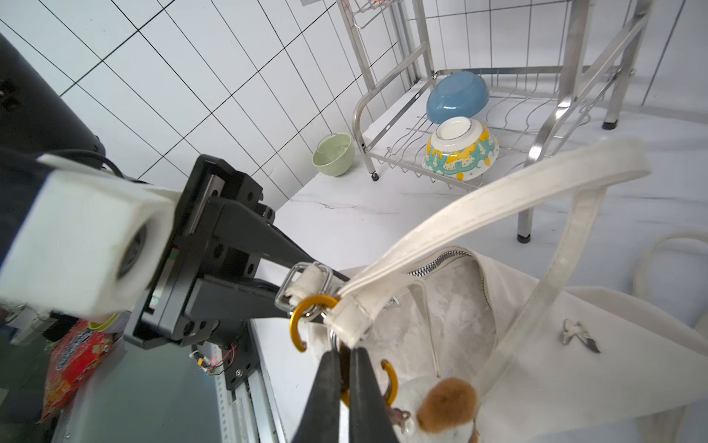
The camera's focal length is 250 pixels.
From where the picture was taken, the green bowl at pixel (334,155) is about 0.657 metres away.
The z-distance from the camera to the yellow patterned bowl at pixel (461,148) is 0.372 metres.
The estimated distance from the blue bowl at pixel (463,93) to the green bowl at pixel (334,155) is 0.323 metres.
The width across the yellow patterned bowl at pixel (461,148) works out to 0.102 metres.
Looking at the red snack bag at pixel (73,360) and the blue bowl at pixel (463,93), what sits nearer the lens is the blue bowl.
